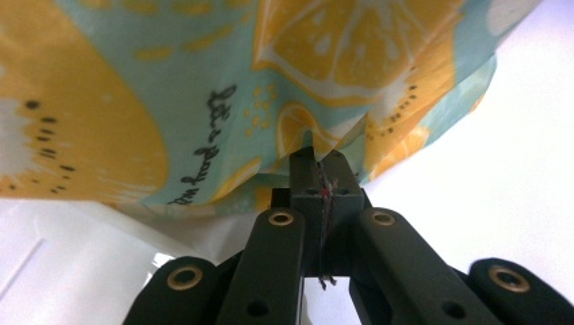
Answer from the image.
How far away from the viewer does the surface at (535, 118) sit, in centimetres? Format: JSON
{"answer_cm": 16.0}
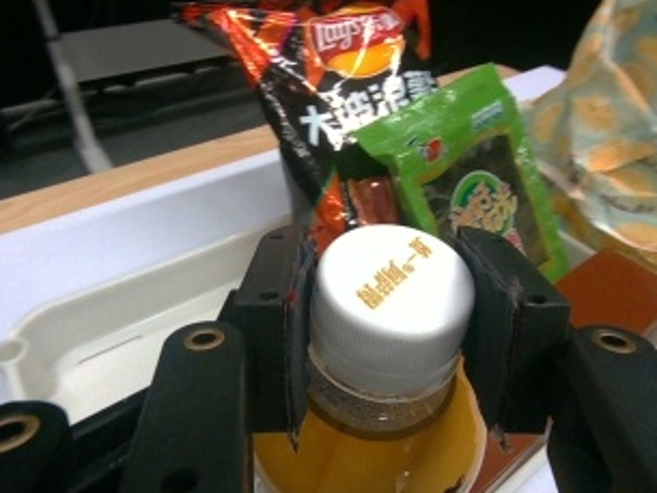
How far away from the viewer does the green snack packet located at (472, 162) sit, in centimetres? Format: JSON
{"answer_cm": 26.8}
